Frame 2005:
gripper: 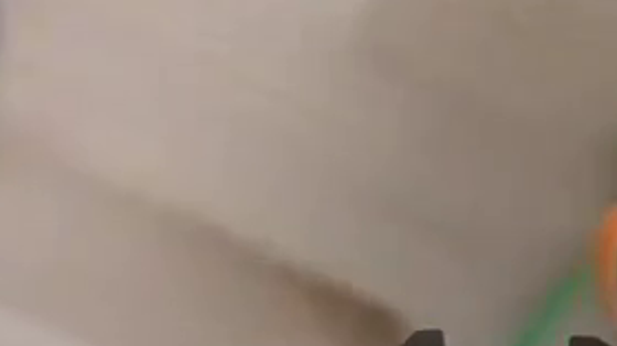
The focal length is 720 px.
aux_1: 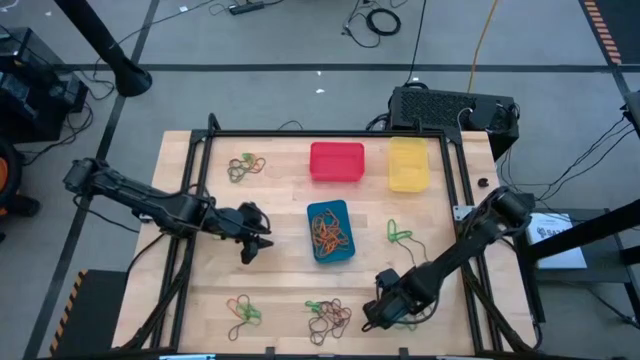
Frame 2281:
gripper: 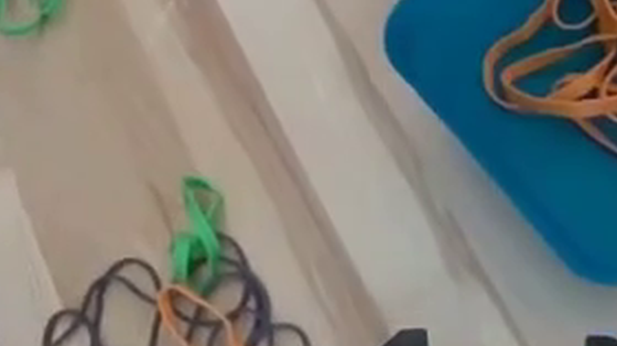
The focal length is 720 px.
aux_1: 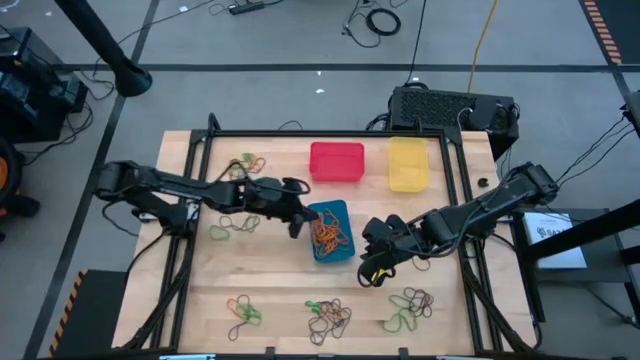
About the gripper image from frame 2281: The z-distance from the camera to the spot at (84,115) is 39.3 centimetres.
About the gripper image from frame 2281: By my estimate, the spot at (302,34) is 34.8 centimetres from the camera.
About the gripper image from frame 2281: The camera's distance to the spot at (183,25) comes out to 38.0 centimetres.
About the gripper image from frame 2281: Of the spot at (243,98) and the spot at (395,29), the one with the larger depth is the spot at (243,98).
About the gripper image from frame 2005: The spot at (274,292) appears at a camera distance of 15.2 centimetres.
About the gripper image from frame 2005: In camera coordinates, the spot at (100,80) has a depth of 14.5 centimetres.
